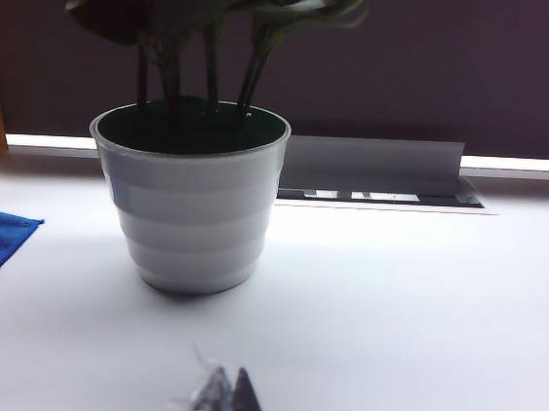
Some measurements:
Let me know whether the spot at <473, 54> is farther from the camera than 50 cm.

Yes.

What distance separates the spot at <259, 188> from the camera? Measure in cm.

~34.1 cm.

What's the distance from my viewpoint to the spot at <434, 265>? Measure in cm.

~43.4 cm.

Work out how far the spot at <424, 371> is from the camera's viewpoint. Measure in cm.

~31.1 cm.

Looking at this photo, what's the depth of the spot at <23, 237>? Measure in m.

~0.447 m.

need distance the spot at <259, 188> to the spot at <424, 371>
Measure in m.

~0.177 m.

